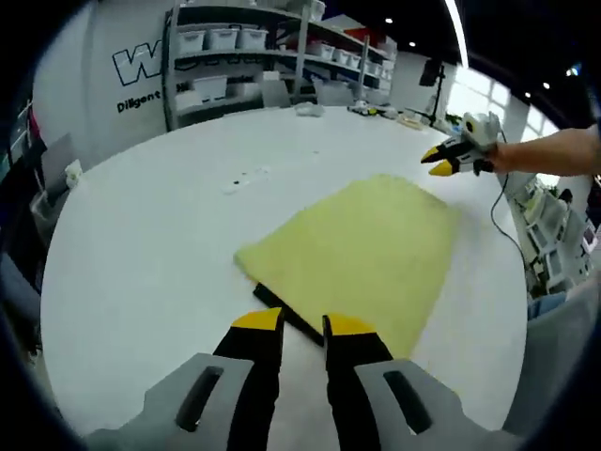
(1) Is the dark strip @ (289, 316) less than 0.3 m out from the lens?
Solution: Yes.
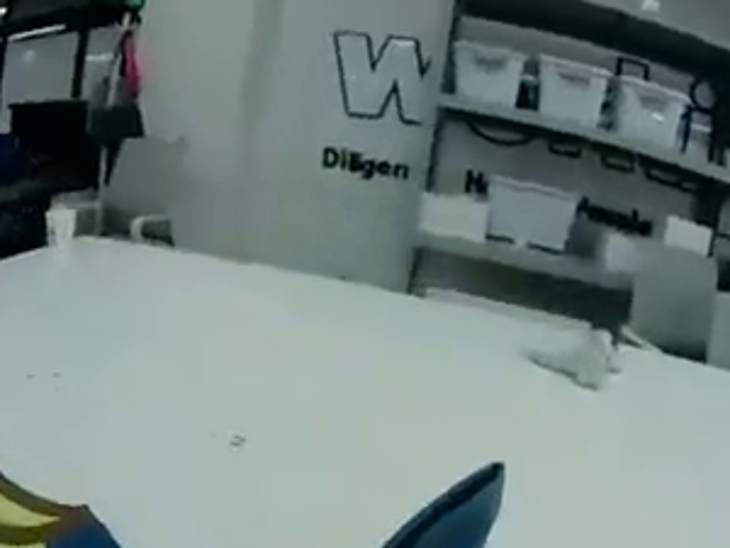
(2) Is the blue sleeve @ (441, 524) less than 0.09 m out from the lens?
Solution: No.
